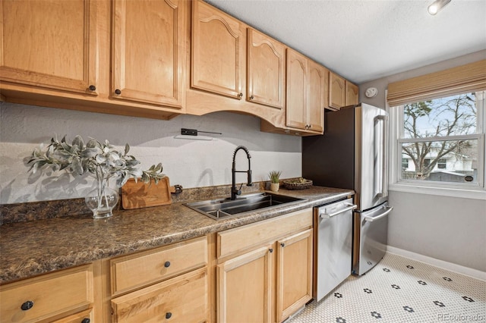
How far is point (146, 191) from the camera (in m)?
1.382
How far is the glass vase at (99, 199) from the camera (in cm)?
115.5
